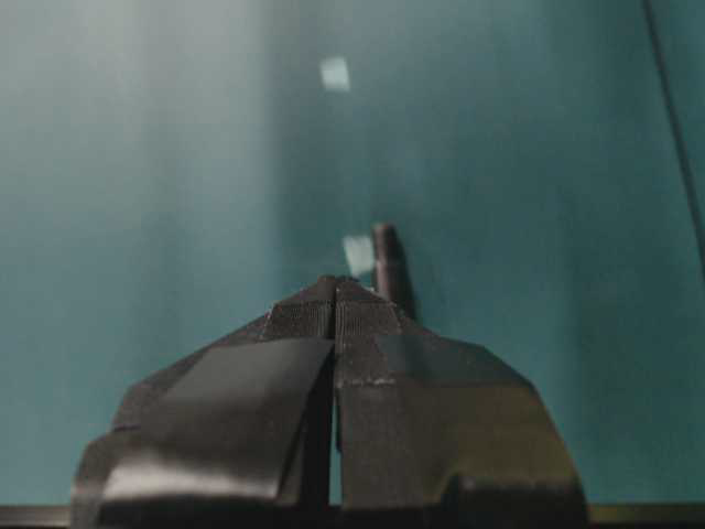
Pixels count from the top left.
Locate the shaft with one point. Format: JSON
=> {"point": [386, 266]}
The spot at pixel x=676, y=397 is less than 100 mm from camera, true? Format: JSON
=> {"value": false}
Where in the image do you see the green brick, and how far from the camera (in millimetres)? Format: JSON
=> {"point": null, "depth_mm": null}
